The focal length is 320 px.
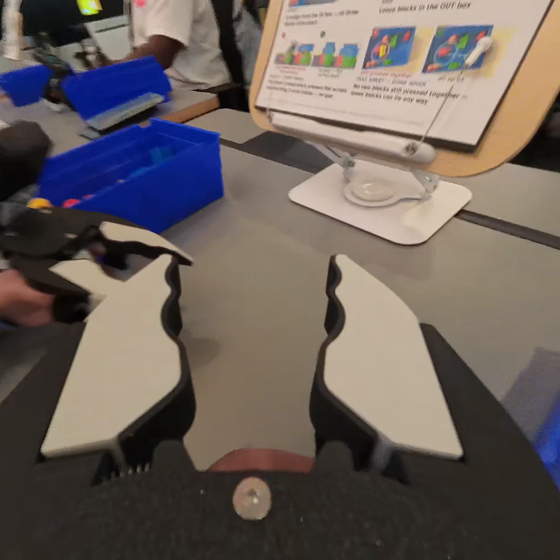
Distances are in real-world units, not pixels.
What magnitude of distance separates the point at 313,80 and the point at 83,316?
361 millimetres

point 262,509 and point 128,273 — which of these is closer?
point 262,509

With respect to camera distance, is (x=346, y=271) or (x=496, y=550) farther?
(x=346, y=271)

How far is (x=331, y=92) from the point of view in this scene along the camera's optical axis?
36.4cm

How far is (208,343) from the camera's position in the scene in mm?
323

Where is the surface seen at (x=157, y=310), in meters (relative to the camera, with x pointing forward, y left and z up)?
(0.091, 0.037, -0.009)

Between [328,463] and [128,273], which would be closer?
[328,463]

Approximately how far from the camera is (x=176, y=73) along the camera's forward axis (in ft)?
4.061

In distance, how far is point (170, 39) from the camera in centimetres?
107.4

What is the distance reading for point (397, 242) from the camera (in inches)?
16.00

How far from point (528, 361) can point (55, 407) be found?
0.339 metres

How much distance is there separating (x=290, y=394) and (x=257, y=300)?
118mm

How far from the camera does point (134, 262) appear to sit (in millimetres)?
425

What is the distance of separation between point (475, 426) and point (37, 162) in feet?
0.980

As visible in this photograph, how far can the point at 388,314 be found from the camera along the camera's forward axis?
0.096 metres

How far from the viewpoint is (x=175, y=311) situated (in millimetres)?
99

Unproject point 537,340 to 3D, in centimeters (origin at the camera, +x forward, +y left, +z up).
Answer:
(29.7, -22.3, -5.4)
